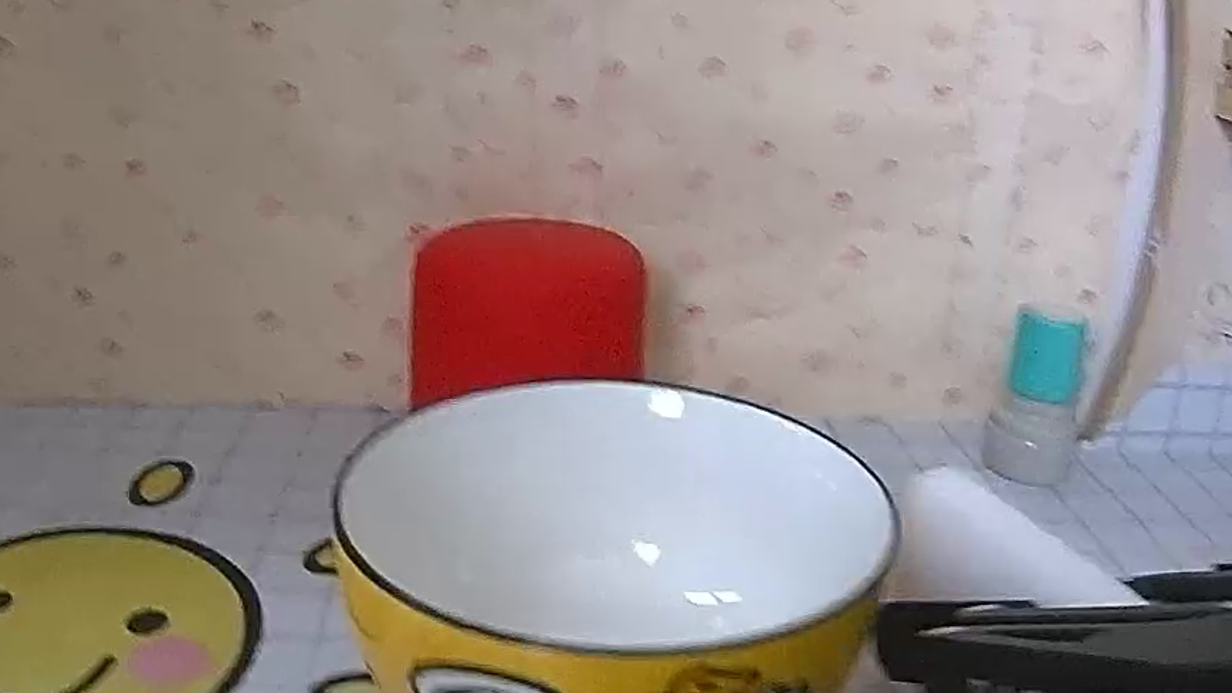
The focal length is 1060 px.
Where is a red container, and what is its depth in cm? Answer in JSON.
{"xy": [511, 300], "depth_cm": 31.9}
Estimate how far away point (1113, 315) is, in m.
0.377
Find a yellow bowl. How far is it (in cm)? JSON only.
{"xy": [598, 588], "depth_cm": 25.3}
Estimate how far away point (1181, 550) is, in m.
0.317
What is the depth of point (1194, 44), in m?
0.311
